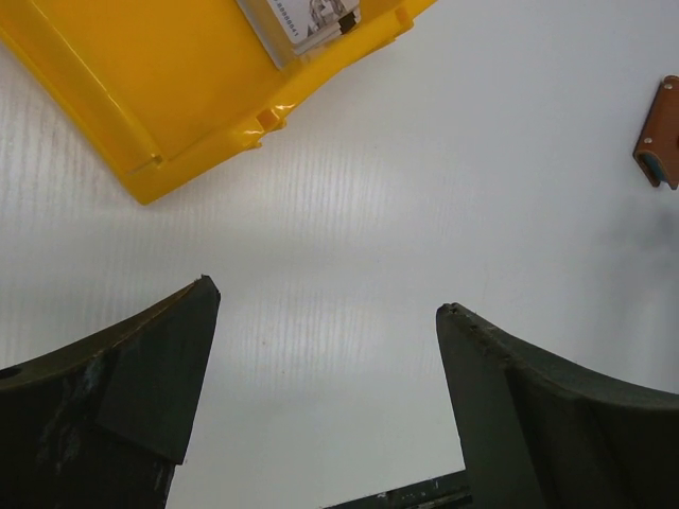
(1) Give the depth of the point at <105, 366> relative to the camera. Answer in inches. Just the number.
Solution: 3.3
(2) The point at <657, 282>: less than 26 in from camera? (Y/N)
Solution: Y
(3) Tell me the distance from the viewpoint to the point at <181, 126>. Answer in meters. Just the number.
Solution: 0.222
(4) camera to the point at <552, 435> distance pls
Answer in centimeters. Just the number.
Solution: 6.9
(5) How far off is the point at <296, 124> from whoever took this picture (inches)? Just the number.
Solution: 10.1
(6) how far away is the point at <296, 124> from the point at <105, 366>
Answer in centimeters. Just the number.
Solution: 20.3
